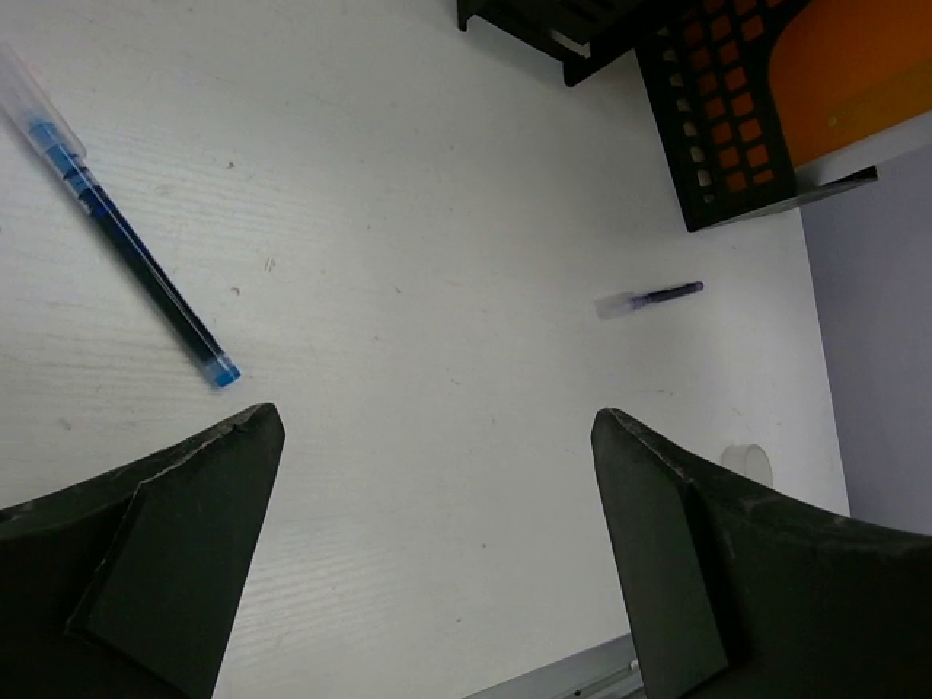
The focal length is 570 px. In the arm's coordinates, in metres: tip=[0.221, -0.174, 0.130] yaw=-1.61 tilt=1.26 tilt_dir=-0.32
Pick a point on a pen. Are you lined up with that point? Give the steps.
Pen: pixel (190, 326)
Where the gripper would land, going straight down: (260, 452)
Offset right in the image ~ -0.035 m
Offset up in the image ~ 0.044 m
Image right, in the arm's axes = (cos(yaw), sin(yaw)) = (cos(-1.61), sin(-1.61)) = (-0.039, -0.999)
Image up, in the arm's axes = (-sin(yaw), cos(yaw)) = (0.999, -0.039)
Move = offset right * image right + offset up * image up = -0.035 * (-0.039, -0.999) + 0.044 * (0.999, -0.039) = (0.045, 0.033) m
New position = tip + move = (0.221, -0.174) + (0.045, 0.033) = (0.266, -0.141) m
Distance to move = sqrt(0.045**2 + 0.033**2) = 0.056 m
Lined up (within 0.02 m)? 0.056 >= 0.02, so no
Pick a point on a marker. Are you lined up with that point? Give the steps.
Marker: pixel (619, 305)
Where the gripper would land, going straight down: (260, 452)
Offset right in the image ~ 0.246 m
Offset up in the image ~ 0.121 m
Image right, in the arm's axes = (cos(yaw), sin(yaw)) = (cos(-1.61), sin(-1.61)) = (-0.039, -0.999)
Image up, in the arm's axes = (-sin(yaw), cos(yaw)) = (0.999, -0.039)
Move = offset right * image right + offset up * image up = 0.246 * (-0.039, -0.999) + 0.121 * (0.999, -0.039) = (0.111, -0.250) m
New position = tip + move = (0.221, -0.174) + (0.111, -0.250) = (0.332, -0.424) m
Distance to move = sqrt(0.111**2 + (-0.250)**2) = 0.274 m
Lined up (within 0.02 m)? 0.274 >= 0.02, so no
